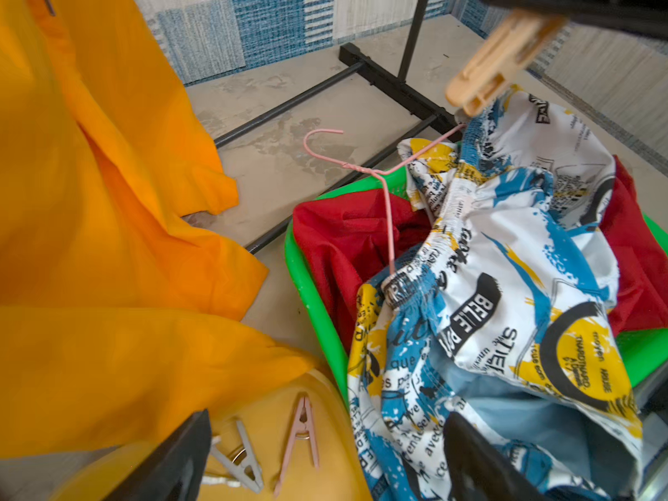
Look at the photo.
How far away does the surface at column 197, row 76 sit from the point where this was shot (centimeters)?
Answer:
47.9 centimeters, roughly.
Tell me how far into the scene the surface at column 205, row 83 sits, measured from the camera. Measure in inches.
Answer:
I'd say 18.0 inches.
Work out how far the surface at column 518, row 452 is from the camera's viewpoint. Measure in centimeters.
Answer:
Approximately 15.7 centimeters.
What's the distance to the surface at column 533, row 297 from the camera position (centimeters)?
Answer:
It's about 18.8 centimeters away.
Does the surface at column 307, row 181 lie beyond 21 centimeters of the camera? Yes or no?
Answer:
Yes.
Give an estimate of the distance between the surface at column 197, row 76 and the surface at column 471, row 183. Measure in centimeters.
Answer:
~48.2 centimeters
